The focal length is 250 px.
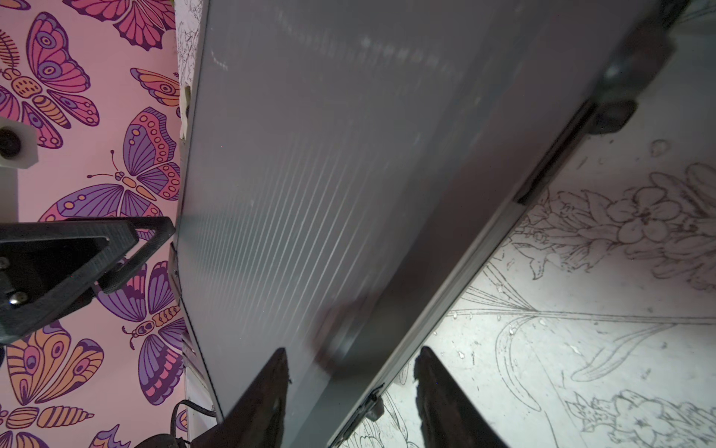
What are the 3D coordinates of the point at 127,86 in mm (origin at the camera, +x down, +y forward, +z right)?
(-256, 519, -463)

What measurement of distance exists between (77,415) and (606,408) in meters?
0.779

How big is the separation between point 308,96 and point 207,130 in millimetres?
105

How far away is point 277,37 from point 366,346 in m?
0.124

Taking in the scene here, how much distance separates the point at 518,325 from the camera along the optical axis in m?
0.142

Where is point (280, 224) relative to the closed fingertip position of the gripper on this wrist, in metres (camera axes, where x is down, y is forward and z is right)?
(-0.048, 0.025, -0.034)

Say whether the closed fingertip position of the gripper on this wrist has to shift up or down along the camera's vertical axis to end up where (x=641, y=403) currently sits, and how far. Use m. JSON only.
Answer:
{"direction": "down", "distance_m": 0.026}

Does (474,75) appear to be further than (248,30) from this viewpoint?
No

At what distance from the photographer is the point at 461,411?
0.065 m

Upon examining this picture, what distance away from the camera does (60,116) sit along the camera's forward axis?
45.1 centimetres

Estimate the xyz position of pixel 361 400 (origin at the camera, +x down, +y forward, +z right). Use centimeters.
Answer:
(6.8, 10.2, 0.4)

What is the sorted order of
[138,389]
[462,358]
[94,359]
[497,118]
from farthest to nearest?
[138,389], [94,359], [462,358], [497,118]

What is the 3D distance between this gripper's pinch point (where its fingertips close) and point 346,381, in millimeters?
12

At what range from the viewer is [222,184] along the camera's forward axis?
6.25 inches

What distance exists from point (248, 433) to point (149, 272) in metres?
0.647

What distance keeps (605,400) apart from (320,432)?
0.447ft

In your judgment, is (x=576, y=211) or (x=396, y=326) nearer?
(x=396, y=326)

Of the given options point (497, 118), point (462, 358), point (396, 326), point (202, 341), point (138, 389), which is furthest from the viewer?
point (138, 389)

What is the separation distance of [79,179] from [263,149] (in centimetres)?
58.0

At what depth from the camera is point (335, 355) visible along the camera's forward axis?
10.1 cm

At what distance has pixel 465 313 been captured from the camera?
16.0 centimetres

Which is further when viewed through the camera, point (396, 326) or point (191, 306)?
point (191, 306)

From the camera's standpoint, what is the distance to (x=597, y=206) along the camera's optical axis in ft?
0.387

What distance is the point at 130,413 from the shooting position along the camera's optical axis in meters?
0.534

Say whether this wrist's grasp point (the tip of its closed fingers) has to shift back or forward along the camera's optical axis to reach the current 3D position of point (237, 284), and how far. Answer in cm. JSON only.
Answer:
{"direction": "forward", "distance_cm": 5.8}

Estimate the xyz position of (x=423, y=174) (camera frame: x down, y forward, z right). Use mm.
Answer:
(-12, 72, 20)

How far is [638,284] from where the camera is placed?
111 millimetres
